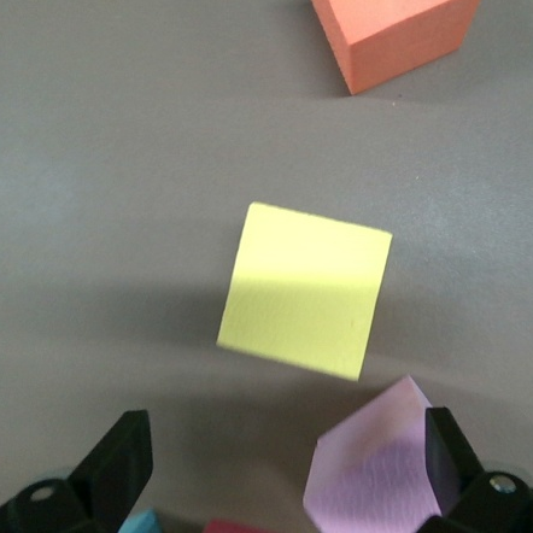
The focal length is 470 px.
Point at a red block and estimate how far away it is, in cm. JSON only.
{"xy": [393, 11], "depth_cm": 19.5}
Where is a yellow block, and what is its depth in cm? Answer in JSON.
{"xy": [308, 274], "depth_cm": 18.7}
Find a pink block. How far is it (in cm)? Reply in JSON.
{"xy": [367, 484], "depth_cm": 17.8}
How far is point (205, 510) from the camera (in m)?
0.245
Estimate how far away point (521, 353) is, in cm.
23.6
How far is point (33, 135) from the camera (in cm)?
26.5
